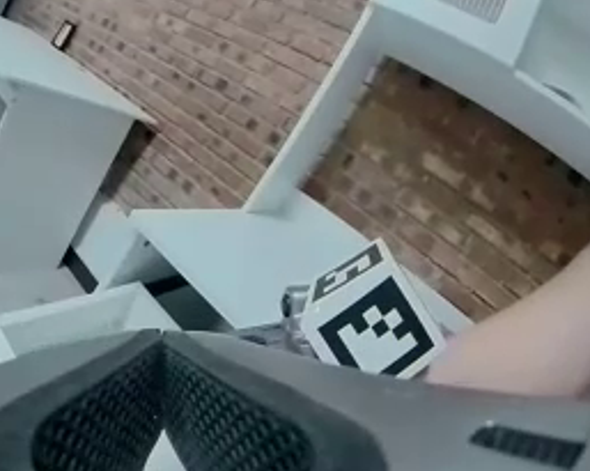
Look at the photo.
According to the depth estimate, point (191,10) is 1073 mm from the camera.
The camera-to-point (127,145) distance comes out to 1200 mm.
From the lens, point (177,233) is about 461 mm away.
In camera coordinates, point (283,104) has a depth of 1032 mm.
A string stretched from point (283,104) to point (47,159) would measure 754 mm.
